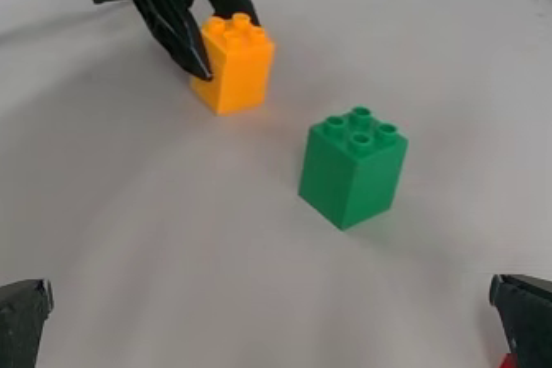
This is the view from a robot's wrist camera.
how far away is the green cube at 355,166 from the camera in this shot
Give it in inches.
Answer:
10.7 inches
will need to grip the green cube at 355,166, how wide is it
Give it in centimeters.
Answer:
4.4 centimeters
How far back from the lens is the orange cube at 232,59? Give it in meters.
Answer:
0.336 meters
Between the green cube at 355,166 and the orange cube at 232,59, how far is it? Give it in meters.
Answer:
0.105 meters
